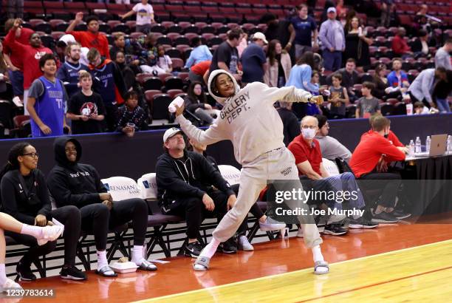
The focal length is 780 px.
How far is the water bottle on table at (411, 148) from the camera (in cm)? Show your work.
Edges: (411, 139), (412, 157)
Real span ≈ 23.7 cm
Span in pixels = √((412 − 411)² + (157 − 139)²) = 18 px
Depth = focal length × real span ÷ span in pixels = 780 × 23.7 ÷ 18 = 1027.0 cm
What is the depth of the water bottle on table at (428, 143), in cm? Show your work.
Edges: (428, 135), (426, 152)
Real span ≈ 23.9 cm
Span in pixels = √((428 − 426)² + (152 − 135)²) = 17 px
Depth = focal length × real span ÷ span in pixels = 780 × 23.9 ÷ 17 = 1096.6 cm
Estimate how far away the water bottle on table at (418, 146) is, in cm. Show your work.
Edges: (417, 136), (418, 153)
Real span ≈ 24.2 cm
Span in pixels = √((418 − 417)² + (153 − 136)²) = 17 px
Depth = focal length × real span ÷ span in pixels = 780 × 24.2 ÷ 17 = 1110.4 cm
